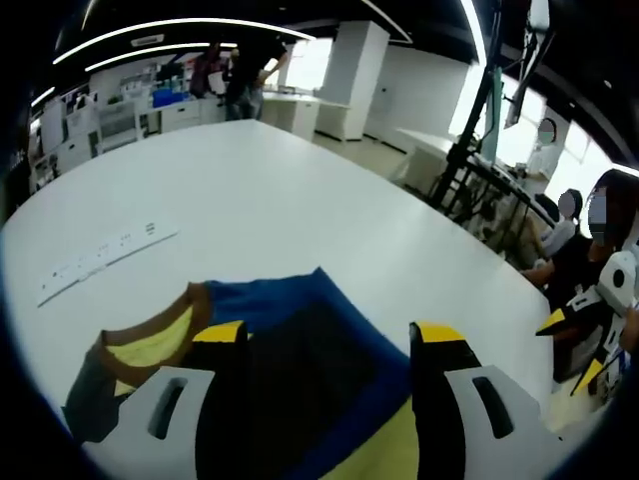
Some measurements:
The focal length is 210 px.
depth at the spot at (336, 246): 26.2 centimetres
the spot at (180, 184) depth (from camera): 29.6 centimetres
estimated depth of the spot at (222, 207): 27.2 centimetres
estimated depth of the spot at (388, 249): 28.0 centimetres
